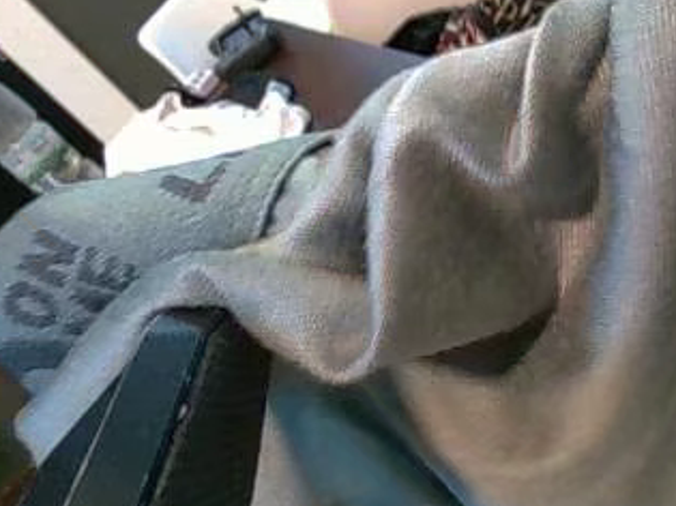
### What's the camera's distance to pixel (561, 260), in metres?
The depth is 0.114 metres.

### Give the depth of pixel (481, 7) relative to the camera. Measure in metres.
It's 1.016 metres away.

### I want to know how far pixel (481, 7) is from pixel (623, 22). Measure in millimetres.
Close to 964 millimetres.

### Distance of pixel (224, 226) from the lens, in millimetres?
Roughly 126 millimetres from the viewpoint.

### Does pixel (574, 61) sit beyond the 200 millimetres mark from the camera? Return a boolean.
false

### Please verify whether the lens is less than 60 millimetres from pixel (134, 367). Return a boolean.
false

